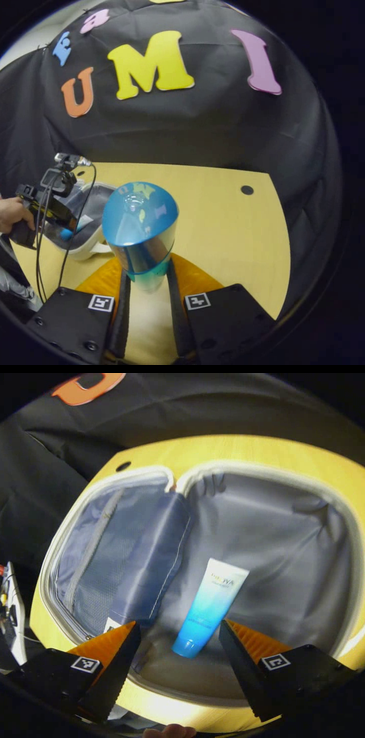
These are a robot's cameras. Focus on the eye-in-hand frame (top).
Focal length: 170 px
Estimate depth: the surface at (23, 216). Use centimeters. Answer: 18.0 centimeters
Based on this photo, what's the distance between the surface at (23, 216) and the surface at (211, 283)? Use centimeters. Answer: 30.3 centimeters
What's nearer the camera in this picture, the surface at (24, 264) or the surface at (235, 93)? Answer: the surface at (24, 264)
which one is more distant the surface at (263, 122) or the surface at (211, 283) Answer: the surface at (263, 122)
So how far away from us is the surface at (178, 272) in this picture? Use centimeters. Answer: 10.2 centimeters
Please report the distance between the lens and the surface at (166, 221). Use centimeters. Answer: 7.4 centimeters
